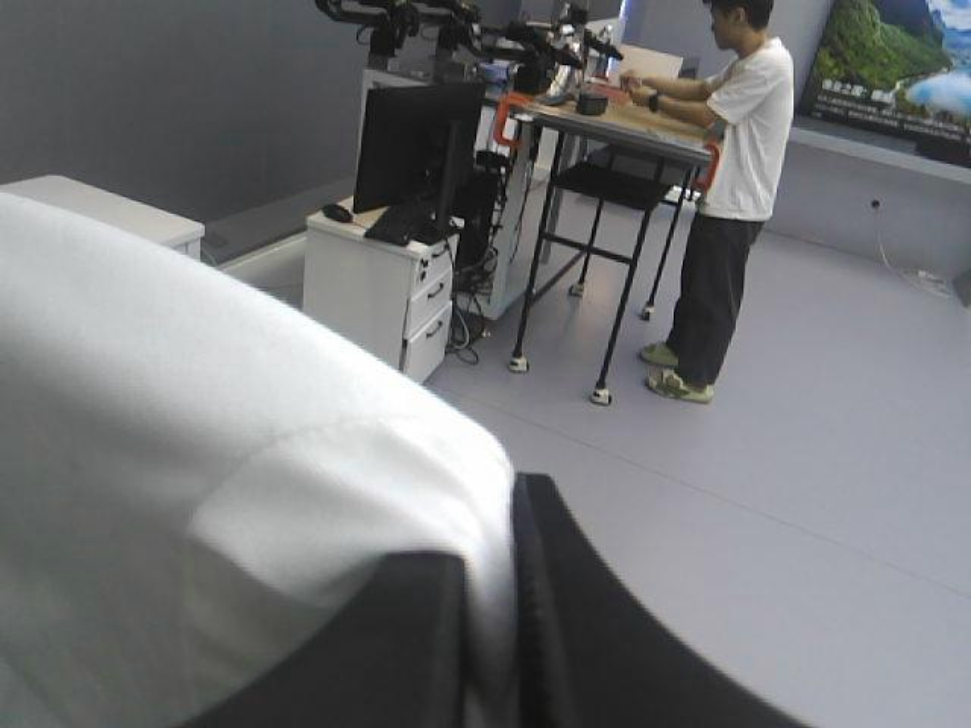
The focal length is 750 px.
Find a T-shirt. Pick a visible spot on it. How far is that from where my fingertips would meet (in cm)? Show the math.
Where the fingertips would meet: at (492, 525), depth ≈ 12.2 cm
T-shirt: at (753, 99), depth ≈ 240.5 cm
Ahead = object depth − fingertip depth = 240.5 − 12.2 = 228.3 cm
Right of the fingertips ≈ 85.4 cm
Down from the fingertips ≈ -76.2 cm
Straight-line distance = √(ahead² + right² + down²) = √(228.3² + 85.4² + (-76.2)²) = 255.4 cm
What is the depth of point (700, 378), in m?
2.898
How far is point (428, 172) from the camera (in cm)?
238.8
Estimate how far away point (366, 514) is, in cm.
9.5
